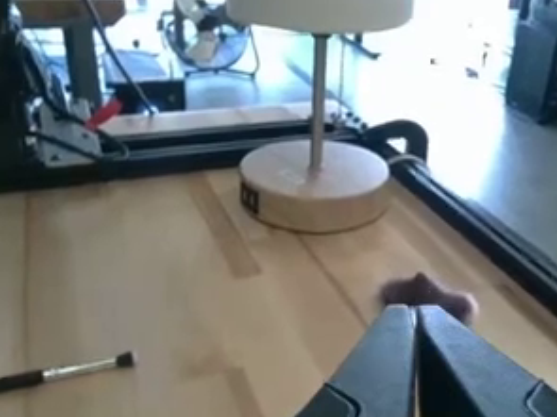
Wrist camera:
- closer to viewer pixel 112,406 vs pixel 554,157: Pixel 112,406.
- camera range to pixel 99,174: 619 millimetres.
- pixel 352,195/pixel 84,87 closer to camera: Pixel 352,195.
